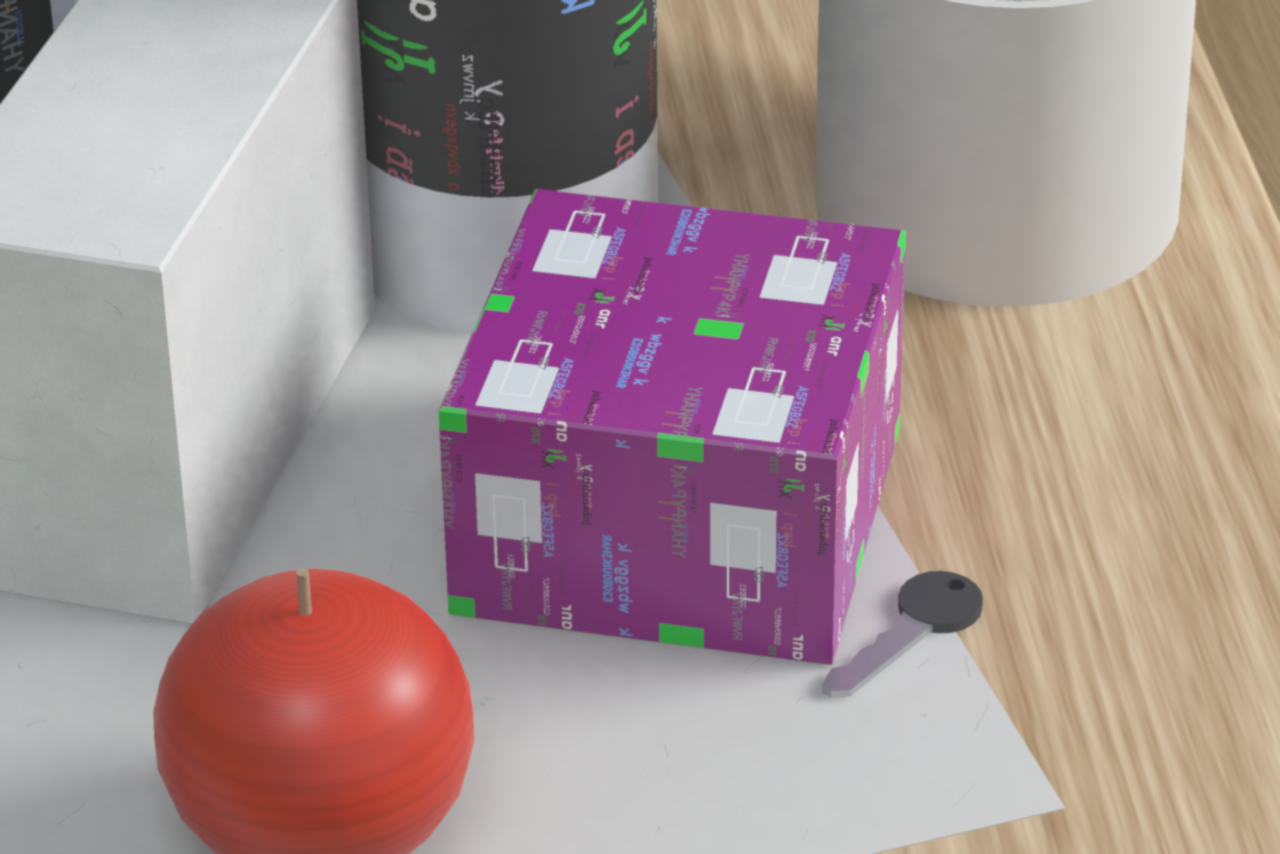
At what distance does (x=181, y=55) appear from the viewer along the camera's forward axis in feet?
3.050

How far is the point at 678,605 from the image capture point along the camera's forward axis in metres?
0.904

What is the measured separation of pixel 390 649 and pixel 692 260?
0.481 ft

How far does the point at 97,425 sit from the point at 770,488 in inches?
5.72

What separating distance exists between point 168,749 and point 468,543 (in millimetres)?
104

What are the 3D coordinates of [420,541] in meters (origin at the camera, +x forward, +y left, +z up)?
(0.943, 0.050, -0.026)

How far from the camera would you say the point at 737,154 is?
107.1cm

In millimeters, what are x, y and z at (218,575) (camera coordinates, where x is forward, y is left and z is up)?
(929, 94, -33)

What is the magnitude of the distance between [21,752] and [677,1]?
34.0 centimetres

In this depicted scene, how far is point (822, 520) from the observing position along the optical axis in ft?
2.893

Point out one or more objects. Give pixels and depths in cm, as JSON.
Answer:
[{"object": "key", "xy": [916, 621], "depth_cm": 91.4}]

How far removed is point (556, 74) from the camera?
0.966 metres

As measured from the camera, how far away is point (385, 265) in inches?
39.78

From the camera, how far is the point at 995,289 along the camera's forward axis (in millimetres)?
1012

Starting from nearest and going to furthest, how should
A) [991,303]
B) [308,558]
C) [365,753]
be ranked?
[365,753] → [308,558] → [991,303]

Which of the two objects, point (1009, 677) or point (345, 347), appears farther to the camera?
point (345, 347)

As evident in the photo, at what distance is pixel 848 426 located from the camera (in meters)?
0.883

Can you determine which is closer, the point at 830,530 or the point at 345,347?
the point at 830,530
